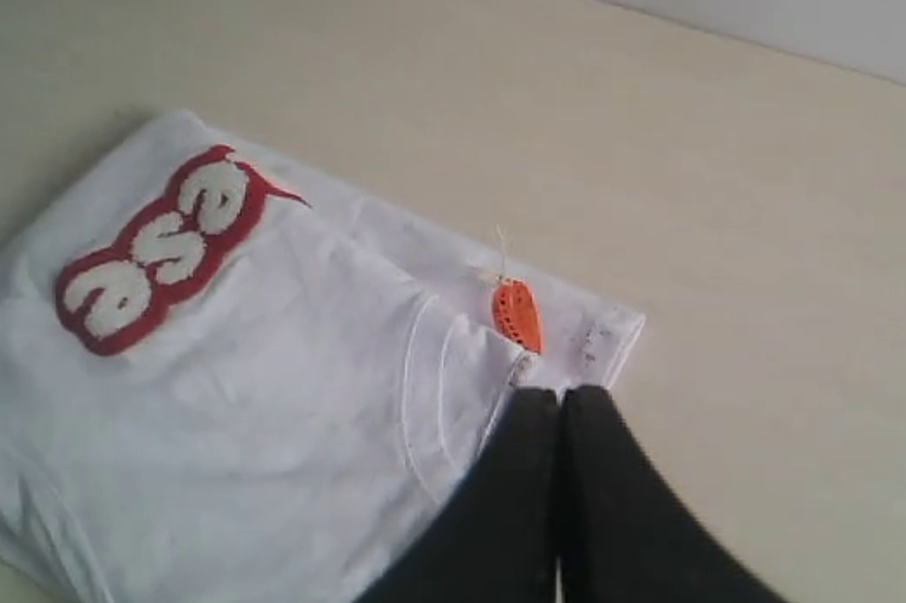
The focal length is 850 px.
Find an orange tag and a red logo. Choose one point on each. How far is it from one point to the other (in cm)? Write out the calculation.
Orange tag: pixel (515, 315), depth ≈ 42.6 cm
Red logo: pixel (122, 289), depth ≈ 42.5 cm
Gap across the image ≈ 19.4 cm
Depth gap = 42.6 − 42.5 = 0.1 cm
Distance = √(gap across the image² + depth gap²) = √(19.4² + 0.1²) = 19.4 cm
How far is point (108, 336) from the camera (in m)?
0.414
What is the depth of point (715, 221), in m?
0.479
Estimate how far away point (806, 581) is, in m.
0.367
